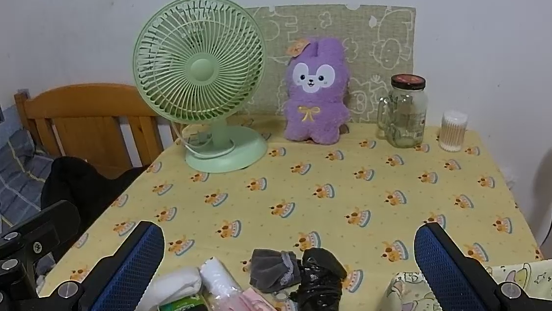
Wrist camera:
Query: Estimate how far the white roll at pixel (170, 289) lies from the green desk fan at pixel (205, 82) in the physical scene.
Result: My estimate is 0.296 m.
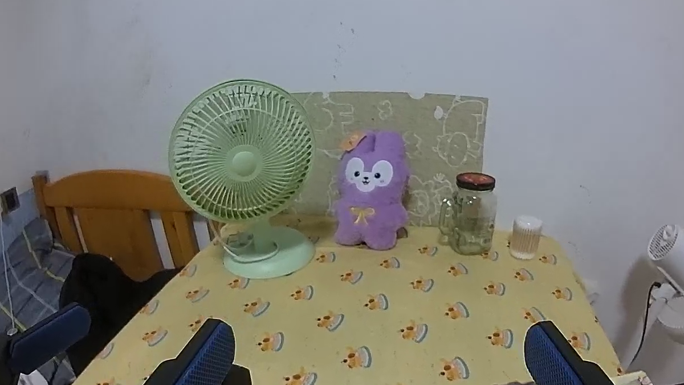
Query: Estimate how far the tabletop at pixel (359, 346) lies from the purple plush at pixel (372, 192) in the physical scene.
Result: My estimate is 0.292 m.
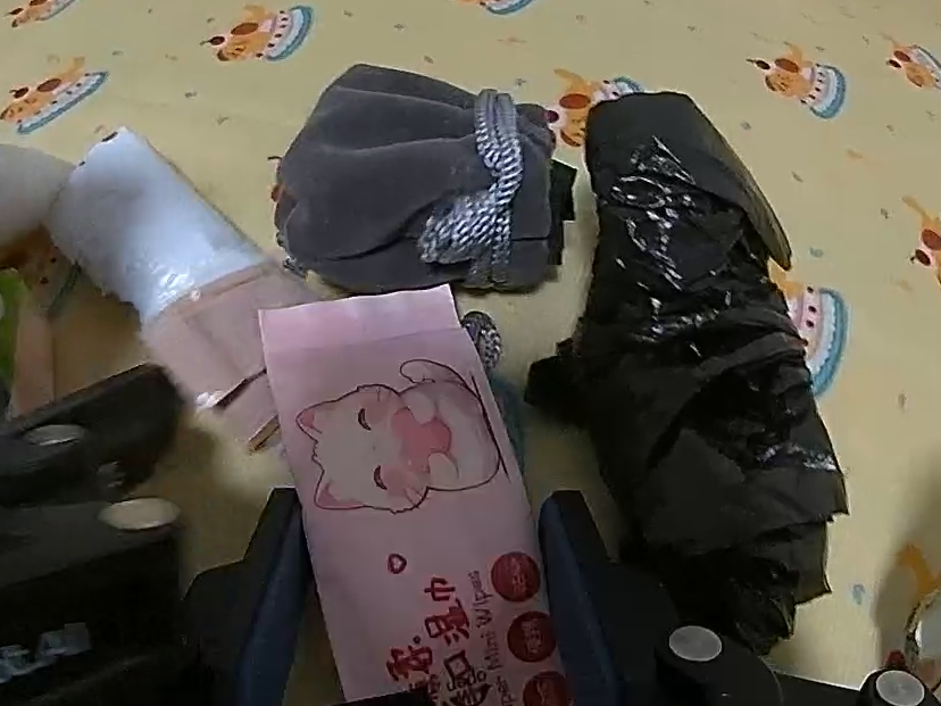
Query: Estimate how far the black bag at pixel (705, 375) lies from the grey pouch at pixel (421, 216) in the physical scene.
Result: My estimate is 0.058 m.
